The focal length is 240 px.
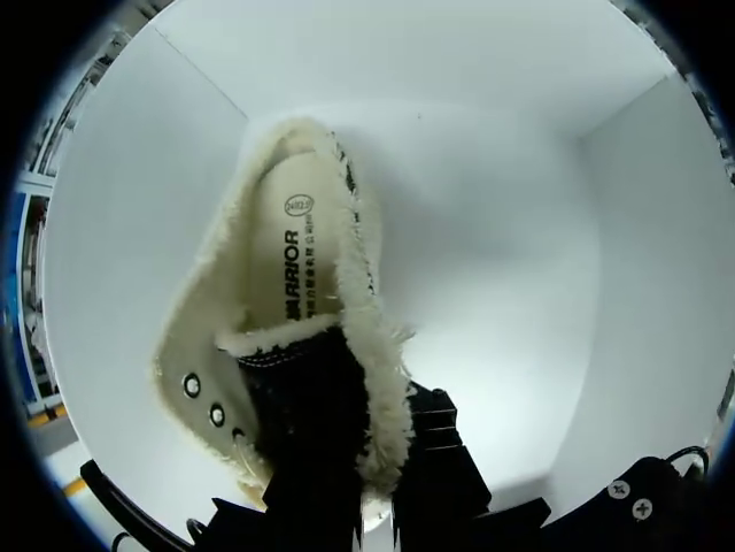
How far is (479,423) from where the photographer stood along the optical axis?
0.140 m

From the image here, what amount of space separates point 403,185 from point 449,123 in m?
0.062

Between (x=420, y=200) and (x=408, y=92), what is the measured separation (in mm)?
82

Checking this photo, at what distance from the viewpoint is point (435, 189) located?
0.452ft

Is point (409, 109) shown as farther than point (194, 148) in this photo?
Yes

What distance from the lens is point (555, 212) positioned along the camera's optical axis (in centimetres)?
13.4

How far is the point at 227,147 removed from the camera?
0.140 meters

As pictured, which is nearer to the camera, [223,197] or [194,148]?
[194,148]

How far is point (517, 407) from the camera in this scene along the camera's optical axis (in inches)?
5.46

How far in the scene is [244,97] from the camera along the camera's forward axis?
118 millimetres

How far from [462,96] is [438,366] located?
18.3cm

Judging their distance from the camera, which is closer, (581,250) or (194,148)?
(194,148)

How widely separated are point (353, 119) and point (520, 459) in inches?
11.81

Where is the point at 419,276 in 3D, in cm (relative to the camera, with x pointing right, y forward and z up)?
(2.7, 14.0, 0.4)

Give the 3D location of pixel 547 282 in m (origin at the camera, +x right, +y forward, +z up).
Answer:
(0.118, 0.136, 0.001)

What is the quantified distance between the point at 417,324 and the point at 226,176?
0.554ft

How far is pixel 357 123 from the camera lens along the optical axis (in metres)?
0.139

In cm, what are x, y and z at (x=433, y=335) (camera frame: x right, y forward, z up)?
(3.6, 14.0, -3.1)

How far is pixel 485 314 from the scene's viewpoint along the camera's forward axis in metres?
0.138

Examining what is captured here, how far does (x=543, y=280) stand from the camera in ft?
0.445

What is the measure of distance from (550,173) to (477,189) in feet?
0.234
